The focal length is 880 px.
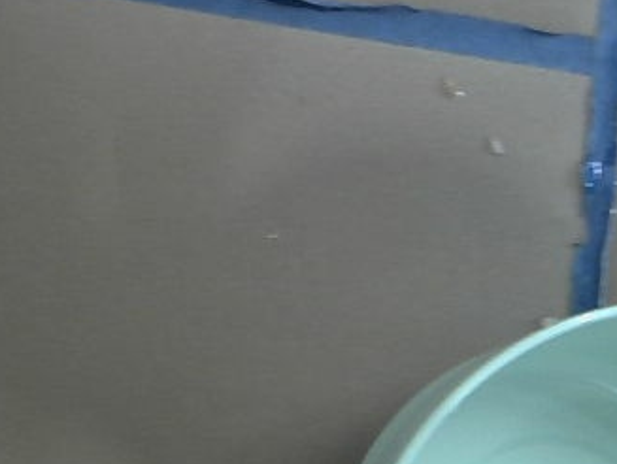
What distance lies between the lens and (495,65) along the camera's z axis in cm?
21.8

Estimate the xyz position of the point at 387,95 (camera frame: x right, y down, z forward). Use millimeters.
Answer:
(19, -33, 212)

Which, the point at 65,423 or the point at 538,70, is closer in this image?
the point at 65,423

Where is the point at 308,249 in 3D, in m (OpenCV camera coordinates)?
(0.000, 0.004, 0.207)

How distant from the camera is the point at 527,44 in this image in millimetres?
220

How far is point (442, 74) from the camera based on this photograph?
0.704ft

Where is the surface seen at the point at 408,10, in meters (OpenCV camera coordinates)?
(0.024, -0.054, 0.213)

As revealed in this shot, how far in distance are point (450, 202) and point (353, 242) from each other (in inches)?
1.03

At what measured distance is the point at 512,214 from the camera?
0.219 meters

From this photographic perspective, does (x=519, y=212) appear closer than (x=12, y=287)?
No

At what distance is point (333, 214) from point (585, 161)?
6.7 cm

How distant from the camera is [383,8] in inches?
8.31

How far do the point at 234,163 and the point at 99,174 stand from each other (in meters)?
0.031

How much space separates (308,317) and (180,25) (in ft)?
0.245

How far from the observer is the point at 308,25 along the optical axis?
0.207 metres

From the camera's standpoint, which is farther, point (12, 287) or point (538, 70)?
point (538, 70)

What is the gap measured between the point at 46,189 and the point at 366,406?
9.0cm

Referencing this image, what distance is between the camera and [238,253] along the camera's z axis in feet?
0.668

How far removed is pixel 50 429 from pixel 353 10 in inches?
4.69

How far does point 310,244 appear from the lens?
0.207m

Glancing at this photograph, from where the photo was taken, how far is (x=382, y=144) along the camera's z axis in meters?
0.211
